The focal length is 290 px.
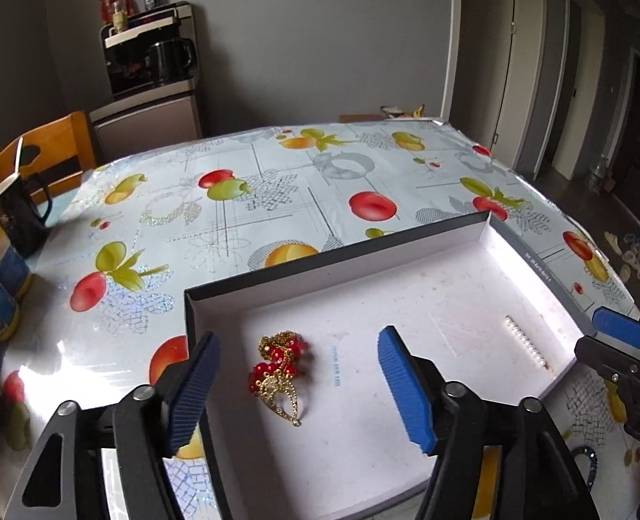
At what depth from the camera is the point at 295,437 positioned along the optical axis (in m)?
0.153

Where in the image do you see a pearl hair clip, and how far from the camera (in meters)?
(526, 341), 0.192 meters

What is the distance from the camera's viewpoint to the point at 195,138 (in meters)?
0.876

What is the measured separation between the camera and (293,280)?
0.710 feet

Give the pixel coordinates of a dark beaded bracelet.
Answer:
(589, 462)

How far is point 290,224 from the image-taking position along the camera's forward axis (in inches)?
11.84

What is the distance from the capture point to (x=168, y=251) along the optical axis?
10.69 inches

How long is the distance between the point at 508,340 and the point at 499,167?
36.7cm

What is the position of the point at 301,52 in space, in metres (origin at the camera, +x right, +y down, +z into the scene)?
(-0.066, -0.931, 1.043)

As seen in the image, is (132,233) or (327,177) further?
(327,177)

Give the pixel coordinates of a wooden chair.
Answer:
(48,153)

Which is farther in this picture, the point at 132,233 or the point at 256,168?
the point at 256,168

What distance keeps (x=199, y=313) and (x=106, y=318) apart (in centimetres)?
10.9

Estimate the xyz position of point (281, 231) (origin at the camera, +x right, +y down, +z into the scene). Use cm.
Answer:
(-3.9, -2.9, 29.1)

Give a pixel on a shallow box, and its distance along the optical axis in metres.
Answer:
(333, 256), 0.217 metres

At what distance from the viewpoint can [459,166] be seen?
0.411 m

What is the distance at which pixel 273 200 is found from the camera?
332 millimetres

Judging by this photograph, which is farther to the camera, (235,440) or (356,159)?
(356,159)

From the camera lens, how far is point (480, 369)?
0.597 feet

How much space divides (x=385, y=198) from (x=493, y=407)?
29.3 centimetres

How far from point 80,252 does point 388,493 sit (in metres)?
0.399
